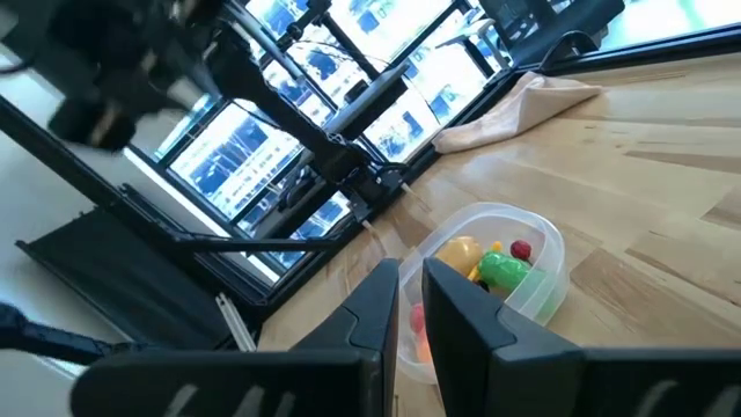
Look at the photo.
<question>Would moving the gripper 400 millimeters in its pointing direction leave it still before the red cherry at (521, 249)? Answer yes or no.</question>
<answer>No</answer>
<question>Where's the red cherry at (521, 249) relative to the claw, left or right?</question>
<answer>Right</answer>
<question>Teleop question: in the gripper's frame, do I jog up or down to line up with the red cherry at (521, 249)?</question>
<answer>Down</answer>
